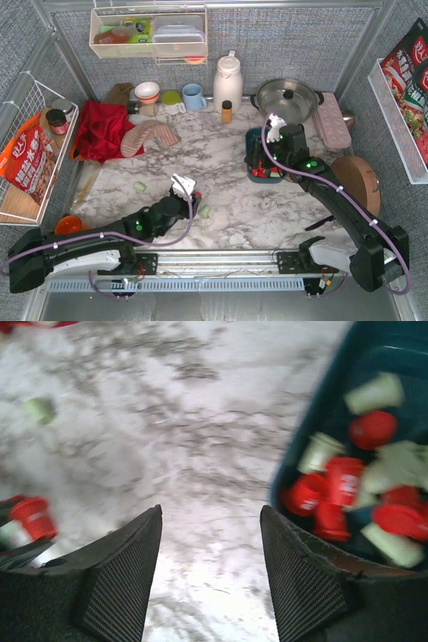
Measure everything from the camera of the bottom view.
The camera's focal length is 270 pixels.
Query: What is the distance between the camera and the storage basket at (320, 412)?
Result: 10.8 in.
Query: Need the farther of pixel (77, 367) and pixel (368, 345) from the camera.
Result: Pixel (77, 367).
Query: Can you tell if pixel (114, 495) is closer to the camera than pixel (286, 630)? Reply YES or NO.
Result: NO.
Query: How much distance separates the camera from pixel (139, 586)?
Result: 4.0 in.
